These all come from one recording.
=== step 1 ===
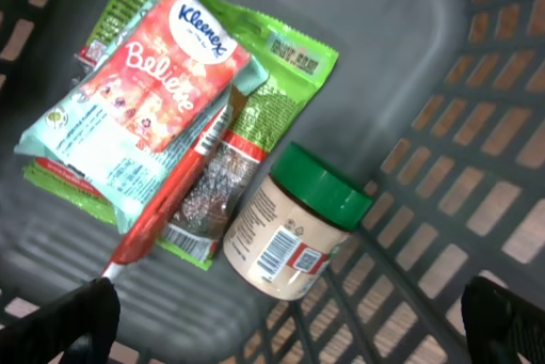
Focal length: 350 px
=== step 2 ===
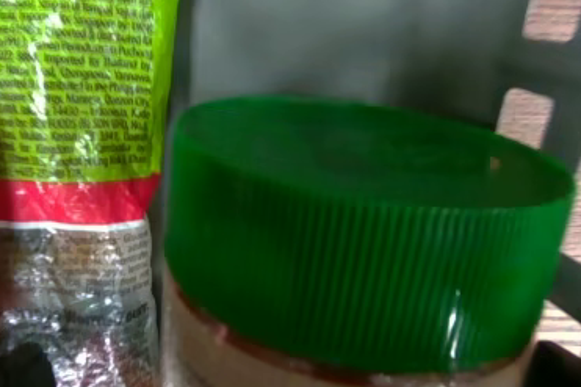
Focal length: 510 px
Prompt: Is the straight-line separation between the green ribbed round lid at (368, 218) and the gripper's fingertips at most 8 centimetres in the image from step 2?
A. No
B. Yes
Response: B.

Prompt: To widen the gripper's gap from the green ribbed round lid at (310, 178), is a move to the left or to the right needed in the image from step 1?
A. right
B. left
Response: B.

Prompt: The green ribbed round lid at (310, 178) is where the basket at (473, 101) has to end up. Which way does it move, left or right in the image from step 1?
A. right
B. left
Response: B.

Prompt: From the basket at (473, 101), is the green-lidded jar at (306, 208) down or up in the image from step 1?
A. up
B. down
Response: B.

